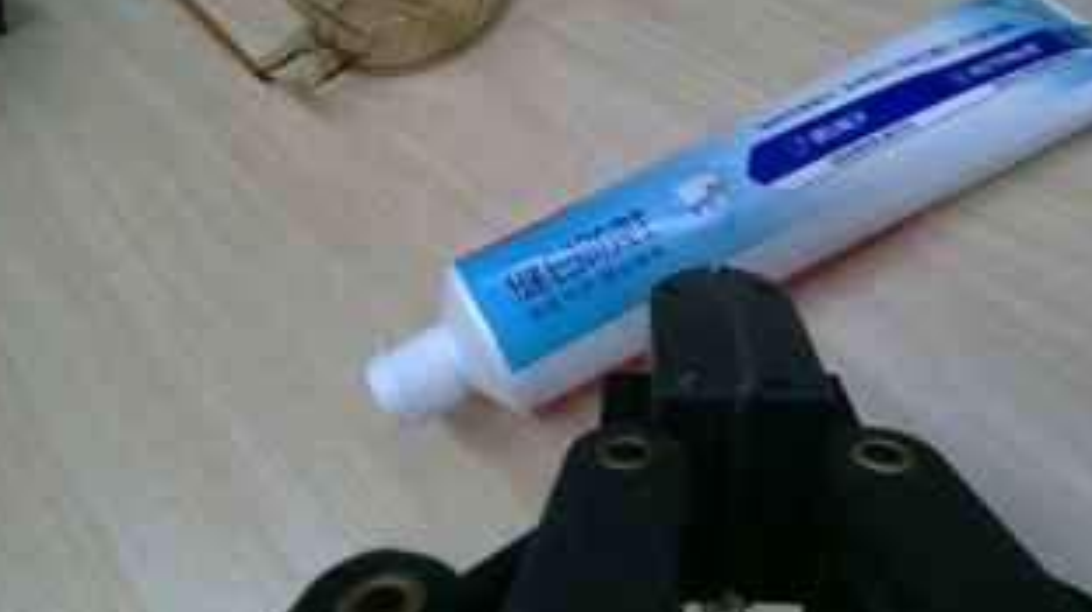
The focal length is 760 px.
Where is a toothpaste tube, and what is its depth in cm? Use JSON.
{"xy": [1006, 75], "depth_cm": 18.3}
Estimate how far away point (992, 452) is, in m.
0.15
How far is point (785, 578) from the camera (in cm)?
8.0
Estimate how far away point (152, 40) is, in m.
0.29
